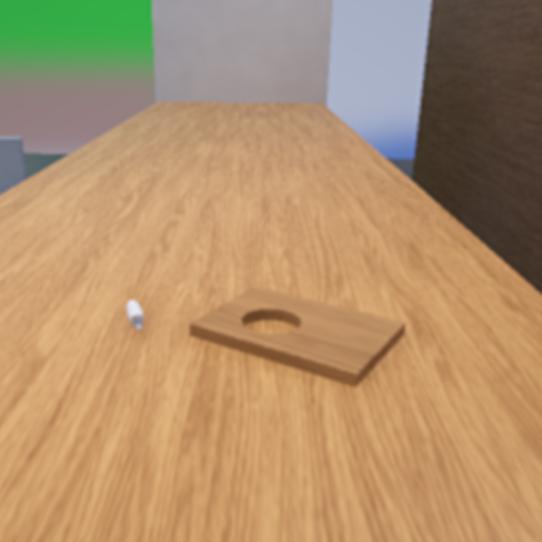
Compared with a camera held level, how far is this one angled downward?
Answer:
Approx. 20°.
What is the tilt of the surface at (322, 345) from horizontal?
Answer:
Approx. 0°.
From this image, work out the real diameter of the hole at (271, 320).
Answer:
Approx. 3.9 centimetres.
